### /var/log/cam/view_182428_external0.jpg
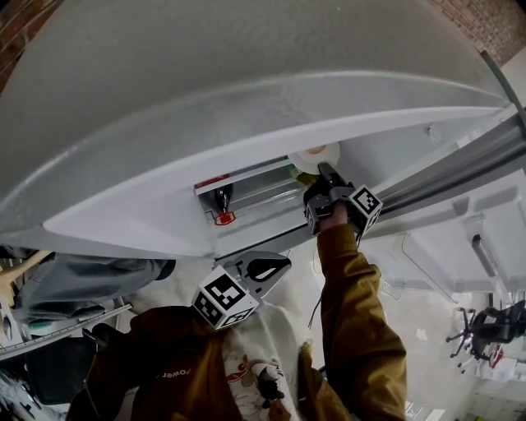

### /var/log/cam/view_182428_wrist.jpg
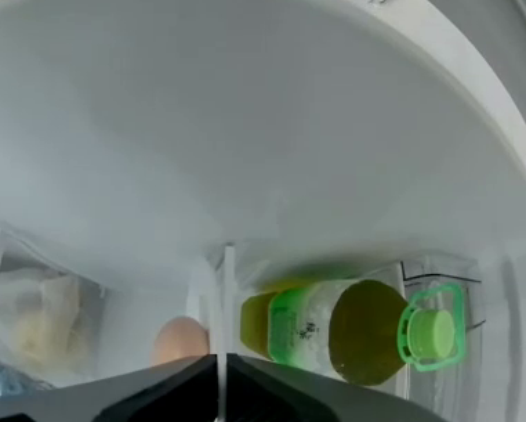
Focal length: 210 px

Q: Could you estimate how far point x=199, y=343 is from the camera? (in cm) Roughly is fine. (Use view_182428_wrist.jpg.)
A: 11
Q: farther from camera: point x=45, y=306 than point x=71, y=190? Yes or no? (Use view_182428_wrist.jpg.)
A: Yes.
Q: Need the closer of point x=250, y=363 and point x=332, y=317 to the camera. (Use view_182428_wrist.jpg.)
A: point x=250, y=363
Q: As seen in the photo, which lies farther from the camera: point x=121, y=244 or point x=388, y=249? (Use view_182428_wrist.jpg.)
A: point x=388, y=249
